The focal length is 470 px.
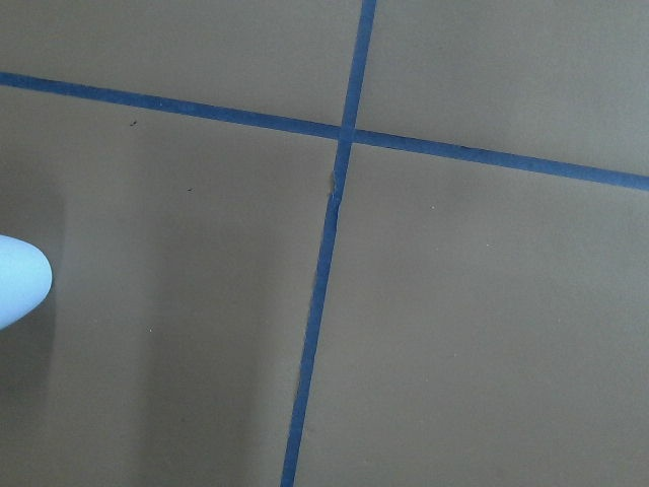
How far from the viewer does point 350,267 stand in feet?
1.16

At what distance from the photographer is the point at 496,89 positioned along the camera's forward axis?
344 mm

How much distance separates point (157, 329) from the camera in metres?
0.36

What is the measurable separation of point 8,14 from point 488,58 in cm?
36.0

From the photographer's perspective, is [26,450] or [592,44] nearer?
[592,44]

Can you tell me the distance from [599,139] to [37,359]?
0.46 metres

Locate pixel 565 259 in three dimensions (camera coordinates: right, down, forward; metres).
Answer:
(0.178, 0.013, 0.349)

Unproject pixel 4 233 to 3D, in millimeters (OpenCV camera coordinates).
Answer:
(-245, -6, 357)

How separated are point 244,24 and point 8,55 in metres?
0.18

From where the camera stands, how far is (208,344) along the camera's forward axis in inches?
14.07

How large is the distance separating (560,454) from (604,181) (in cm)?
20.8

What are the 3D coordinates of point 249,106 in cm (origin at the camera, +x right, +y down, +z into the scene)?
(-5.6, -10.1, 34.9)

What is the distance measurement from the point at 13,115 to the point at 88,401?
225mm

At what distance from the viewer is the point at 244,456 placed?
0.36 meters

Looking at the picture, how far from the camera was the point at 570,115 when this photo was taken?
34.4 cm

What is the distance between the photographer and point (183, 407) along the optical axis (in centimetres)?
36.0

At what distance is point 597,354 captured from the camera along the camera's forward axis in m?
0.35

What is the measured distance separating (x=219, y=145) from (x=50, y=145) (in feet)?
0.42

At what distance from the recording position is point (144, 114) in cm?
35.1
